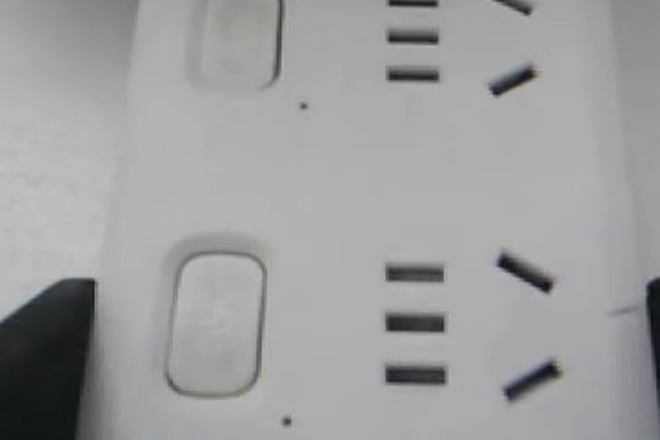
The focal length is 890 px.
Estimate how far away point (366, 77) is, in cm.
12.6
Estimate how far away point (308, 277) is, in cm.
11.3
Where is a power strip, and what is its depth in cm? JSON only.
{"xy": [368, 399], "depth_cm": 10.7}
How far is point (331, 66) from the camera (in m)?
0.127
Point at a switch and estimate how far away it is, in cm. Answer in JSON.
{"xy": [215, 344], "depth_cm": 11.0}
